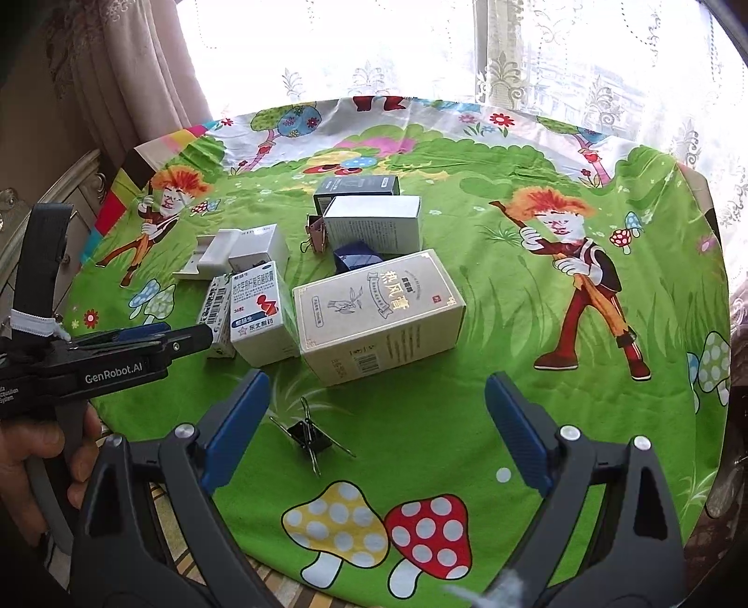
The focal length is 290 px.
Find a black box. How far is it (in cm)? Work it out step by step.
Position in the image: (333, 186)
Endpoints: (314, 199), (397, 177)
Size in pixels = sqrt((397 - 314)^2 + (199 - 177)^2) = 86 px
Actual size ≈ 8.8 cm
Depth = focal length * actual size / size in pixels = 290 * 8.8 / 86 = 29.7 cm
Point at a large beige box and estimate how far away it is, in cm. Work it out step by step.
Position in the image: (393, 313)
Endpoints: (299, 340), (460, 293)
Size in pixels = sqrt((460 - 299)^2 + (340 - 293)^2) = 168 px
Actual size ≈ 9.4 cm
Depth = focal length * actual size / size in pixels = 290 * 9.4 / 168 = 16.2 cm
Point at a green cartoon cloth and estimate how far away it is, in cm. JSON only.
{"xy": [580, 252], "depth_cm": 23.9}
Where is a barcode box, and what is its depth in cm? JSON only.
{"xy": [214, 313], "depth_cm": 20.7}
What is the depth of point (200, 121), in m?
0.477
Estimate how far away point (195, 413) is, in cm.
17.7
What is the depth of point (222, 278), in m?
0.231
